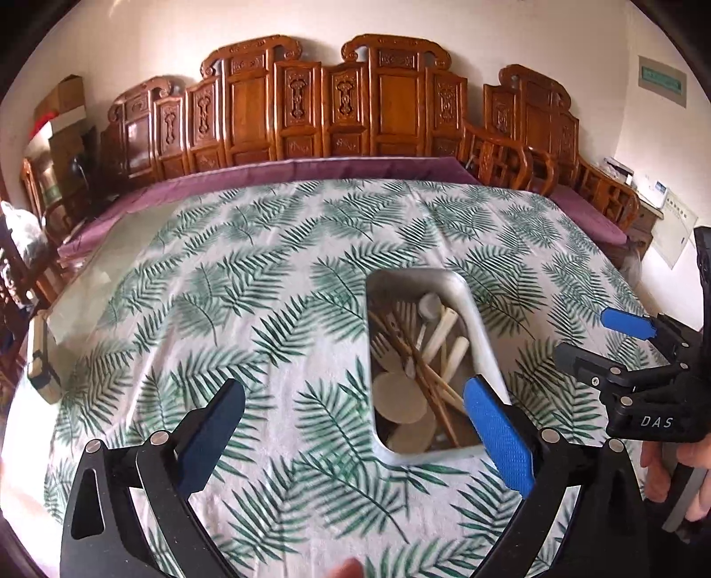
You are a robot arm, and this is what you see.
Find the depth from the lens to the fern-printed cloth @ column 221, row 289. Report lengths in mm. ~369 mm
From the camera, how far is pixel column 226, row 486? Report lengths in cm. ~19.1 cm
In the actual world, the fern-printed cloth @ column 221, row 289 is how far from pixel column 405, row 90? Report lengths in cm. ~122.2 cm
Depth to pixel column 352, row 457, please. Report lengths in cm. ~22.1 cm
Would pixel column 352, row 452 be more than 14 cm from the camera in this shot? yes
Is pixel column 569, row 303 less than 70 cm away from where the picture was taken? yes
